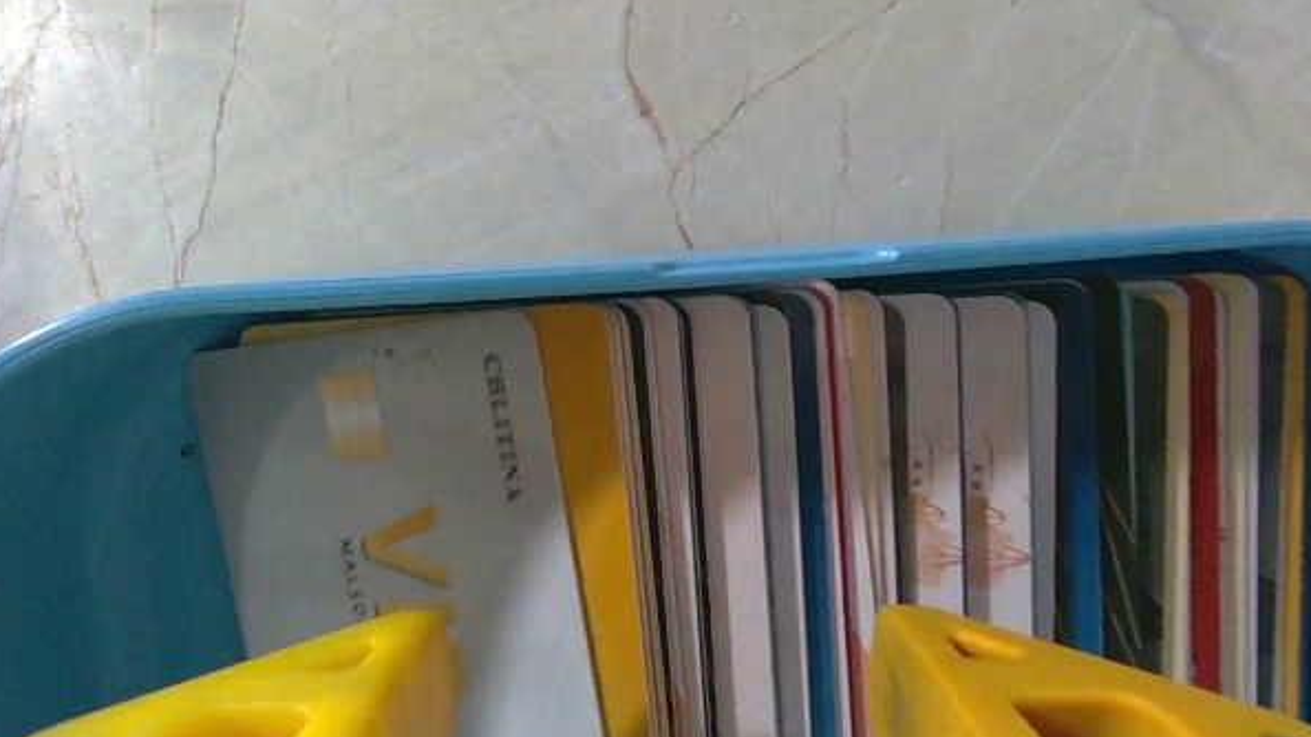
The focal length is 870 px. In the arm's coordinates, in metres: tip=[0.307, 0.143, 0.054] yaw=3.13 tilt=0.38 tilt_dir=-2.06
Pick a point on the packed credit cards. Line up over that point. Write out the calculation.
Packed credit cards: pixel (835, 530)
Spot straight below the gripper: (639, 605)
Offset right in the picture ≈ 0.025 m
Offset up in the picture ≈ 0.008 m
Picture right, in the arm's axes = (cos(yaw), sin(yaw)) = (cos(3.13), sin(3.13)) = (-1.000, 0.012)
Picture up, in the arm's axes = (-sin(yaw), cos(yaw)) = (-0.012, -1.000)
Move = offset right × picture right + offset up × picture up = 0.025 × (-1.000, 0.012) + 0.008 × (-0.012, -1.000) = (-0.025, -0.008) m
New position = tip + move = (0.307, 0.143) + (-0.025, -0.008) = (0.282, 0.135) m
Distance to move = √((-0.025)² + (-0.008)²) = 0.026 m
Already lined up (within 0.02 m)? 0.026 ≥ 0.02, so no
